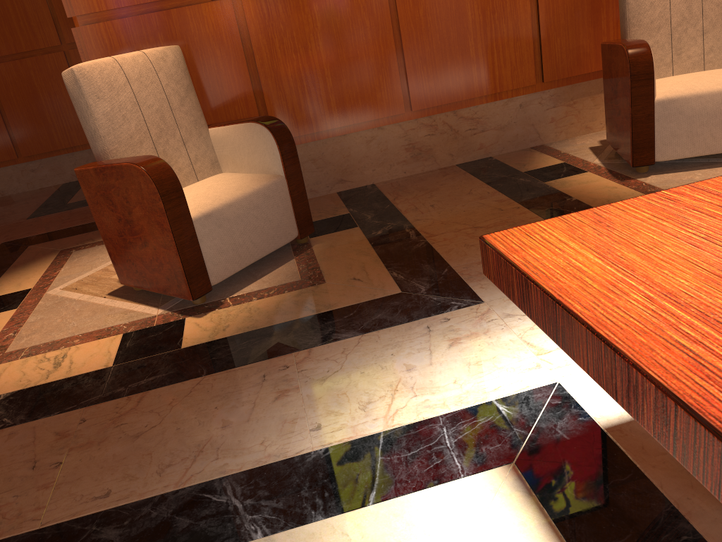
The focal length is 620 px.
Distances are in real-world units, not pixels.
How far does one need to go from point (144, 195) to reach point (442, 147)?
1.90 m

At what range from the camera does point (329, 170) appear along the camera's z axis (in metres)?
3.58

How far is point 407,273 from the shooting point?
2.41 m

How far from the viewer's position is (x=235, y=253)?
2551 millimetres

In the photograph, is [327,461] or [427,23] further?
[427,23]

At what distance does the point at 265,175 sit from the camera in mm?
2758

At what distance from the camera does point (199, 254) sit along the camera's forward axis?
2.42 metres

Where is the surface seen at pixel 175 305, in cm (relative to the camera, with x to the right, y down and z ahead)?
(-75, 24, 252)

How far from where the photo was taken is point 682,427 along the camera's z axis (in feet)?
2.25

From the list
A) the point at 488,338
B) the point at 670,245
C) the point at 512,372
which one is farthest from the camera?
the point at 488,338

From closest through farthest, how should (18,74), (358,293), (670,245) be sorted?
(670,245)
(358,293)
(18,74)

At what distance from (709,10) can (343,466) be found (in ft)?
9.40

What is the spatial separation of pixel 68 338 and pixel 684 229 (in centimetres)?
219

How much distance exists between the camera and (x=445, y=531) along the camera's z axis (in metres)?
1.24

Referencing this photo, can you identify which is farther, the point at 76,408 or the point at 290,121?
the point at 290,121

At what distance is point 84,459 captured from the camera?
1.67m

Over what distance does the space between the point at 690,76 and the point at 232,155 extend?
219cm

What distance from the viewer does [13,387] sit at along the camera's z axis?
2122mm

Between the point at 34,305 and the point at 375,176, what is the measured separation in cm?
189

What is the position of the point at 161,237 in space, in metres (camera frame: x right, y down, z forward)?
(-0.75, -0.03, 2.36)

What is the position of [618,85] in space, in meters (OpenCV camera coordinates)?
(1.25, -0.78, 3.03)

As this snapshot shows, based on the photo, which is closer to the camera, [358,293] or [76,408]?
[76,408]

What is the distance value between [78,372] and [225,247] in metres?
0.71
